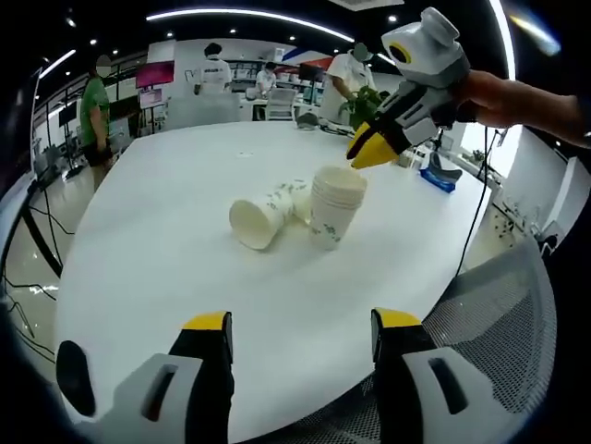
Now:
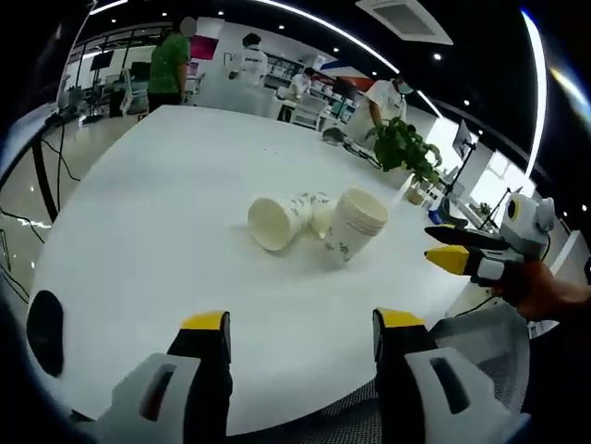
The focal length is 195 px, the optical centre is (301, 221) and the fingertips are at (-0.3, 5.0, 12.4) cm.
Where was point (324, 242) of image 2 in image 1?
[310, 228]
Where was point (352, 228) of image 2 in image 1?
[332, 207]
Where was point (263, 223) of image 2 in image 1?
[245, 224]
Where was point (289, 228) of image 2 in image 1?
[268, 223]
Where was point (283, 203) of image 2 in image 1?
[258, 201]
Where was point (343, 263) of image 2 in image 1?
[334, 244]
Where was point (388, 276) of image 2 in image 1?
[384, 246]
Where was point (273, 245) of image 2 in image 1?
[259, 243]
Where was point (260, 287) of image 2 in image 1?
[253, 286]
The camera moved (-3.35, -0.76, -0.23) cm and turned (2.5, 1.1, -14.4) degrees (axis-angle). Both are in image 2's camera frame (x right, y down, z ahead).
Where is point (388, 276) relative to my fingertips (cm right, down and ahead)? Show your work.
In image 1: (384, 246)
Lens distortion: too large to triangulate
Depth ~ 32.7 cm
Right of the camera ~ 16.1 cm
Down from the camera ~ 10.2 cm
Offset = (right, down, depth) - fingertips = (16.1, 10.2, 32.7) - (-0.3, 5.0, 12.4) = (16.4, 5.2, 20.3) cm
If I closed now, would that point be between the fingertips? no
